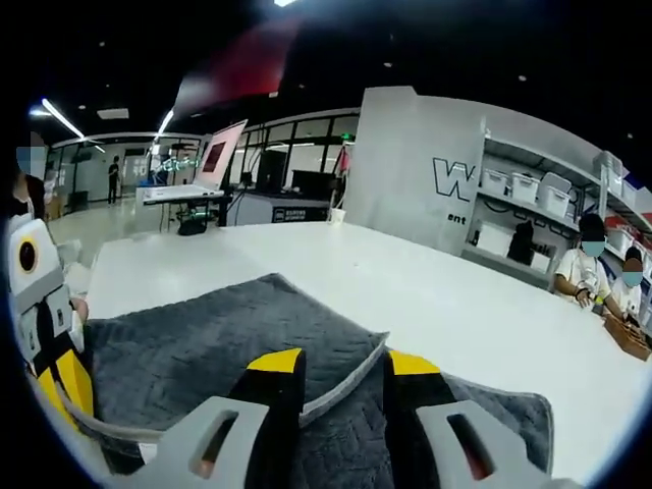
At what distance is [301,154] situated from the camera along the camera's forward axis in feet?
13.362

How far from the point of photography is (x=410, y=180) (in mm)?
2496

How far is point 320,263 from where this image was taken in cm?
51.4

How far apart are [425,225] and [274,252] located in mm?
842

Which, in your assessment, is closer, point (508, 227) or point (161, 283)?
point (161, 283)

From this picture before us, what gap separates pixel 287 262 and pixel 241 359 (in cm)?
31.3

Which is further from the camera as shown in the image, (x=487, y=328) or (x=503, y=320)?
(x=503, y=320)

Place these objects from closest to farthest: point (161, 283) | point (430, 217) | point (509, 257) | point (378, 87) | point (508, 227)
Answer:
point (161, 283), point (430, 217), point (509, 257), point (508, 227), point (378, 87)

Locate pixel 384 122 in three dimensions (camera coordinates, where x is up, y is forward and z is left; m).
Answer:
(1.732, 2.394, -0.602)

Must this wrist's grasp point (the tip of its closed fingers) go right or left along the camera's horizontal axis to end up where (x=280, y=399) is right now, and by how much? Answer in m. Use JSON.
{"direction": "left", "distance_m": 0.031}

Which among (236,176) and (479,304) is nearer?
(479,304)

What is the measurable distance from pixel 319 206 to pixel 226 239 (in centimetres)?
227.9

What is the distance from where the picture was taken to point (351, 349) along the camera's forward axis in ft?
0.752

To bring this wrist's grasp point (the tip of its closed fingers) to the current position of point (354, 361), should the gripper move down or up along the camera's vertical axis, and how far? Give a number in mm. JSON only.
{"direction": "down", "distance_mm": 59}

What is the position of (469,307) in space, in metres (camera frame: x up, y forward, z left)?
(-0.116, 0.403, -0.288)

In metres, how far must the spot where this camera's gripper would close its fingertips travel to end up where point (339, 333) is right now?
0.134

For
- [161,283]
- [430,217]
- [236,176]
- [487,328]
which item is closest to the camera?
[161,283]

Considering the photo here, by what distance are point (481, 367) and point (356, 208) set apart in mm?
2651

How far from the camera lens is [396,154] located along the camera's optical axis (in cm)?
242.5

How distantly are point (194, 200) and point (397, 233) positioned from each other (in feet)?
3.259

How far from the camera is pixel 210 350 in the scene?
176 mm

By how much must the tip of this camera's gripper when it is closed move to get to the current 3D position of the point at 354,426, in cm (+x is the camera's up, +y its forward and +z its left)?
(-8.8, 1.0, -0.2)

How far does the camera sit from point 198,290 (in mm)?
287

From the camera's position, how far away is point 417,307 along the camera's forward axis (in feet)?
1.229

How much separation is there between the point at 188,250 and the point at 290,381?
50.3 centimetres

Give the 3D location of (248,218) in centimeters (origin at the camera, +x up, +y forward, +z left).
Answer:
(43.7, 241.1, 109.4)

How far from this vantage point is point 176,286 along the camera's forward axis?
0.916ft
